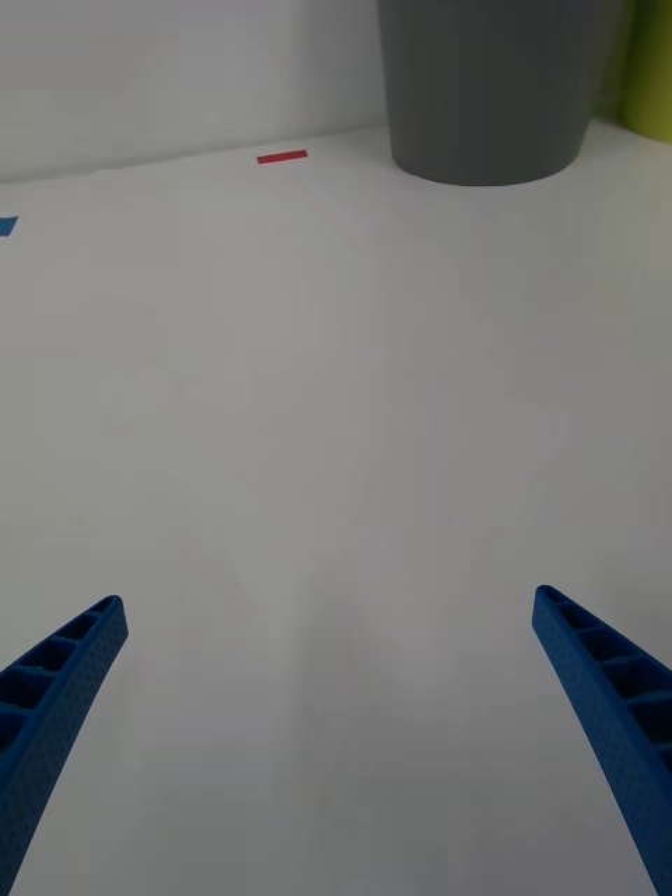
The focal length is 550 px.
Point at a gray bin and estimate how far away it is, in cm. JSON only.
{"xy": [492, 84], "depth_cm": 37.1}
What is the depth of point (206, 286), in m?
0.353
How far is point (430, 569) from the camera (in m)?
0.197
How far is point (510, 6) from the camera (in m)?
0.337
